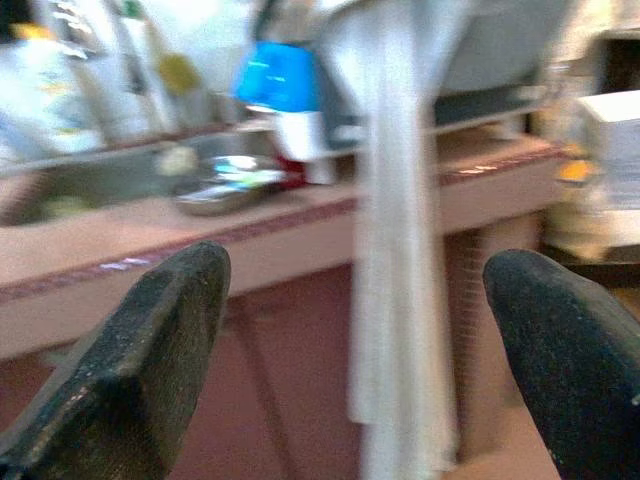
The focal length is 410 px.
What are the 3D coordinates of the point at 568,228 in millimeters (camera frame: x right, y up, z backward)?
(477, 10, -765)

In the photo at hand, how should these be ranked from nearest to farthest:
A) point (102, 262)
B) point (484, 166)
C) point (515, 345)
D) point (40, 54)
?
1. point (515, 345)
2. point (102, 262)
3. point (484, 166)
4. point (40, 54)

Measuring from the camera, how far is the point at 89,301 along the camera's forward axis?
404 millimetres

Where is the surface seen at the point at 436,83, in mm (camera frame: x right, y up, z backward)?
(114, 146, -390)

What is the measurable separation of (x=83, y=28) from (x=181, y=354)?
0.706m

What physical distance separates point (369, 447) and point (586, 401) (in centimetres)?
64.1

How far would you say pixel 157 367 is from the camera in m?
0.062

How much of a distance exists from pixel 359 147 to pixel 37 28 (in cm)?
65.9

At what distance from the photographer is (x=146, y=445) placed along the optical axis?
2.44 inches

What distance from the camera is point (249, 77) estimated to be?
19.50 inches

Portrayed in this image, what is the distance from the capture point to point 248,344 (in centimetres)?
56.3

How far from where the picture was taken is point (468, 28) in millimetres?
372

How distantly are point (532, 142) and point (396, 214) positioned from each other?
0.239 m

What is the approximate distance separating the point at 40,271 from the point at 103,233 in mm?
77

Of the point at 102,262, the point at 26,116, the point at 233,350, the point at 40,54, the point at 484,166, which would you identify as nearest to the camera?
the point at 102,262

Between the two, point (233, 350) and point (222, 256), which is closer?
point (222, 256)

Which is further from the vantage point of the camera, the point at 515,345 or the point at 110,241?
the point at 110,241

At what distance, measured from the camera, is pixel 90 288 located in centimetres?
39.8

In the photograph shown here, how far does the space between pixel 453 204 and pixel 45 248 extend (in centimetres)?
46.9

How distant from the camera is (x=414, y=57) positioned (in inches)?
14.09

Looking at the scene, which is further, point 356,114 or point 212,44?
point 212,44

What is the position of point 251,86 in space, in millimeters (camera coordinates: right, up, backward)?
(-83, 180, -491)

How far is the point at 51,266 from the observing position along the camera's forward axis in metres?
0.408
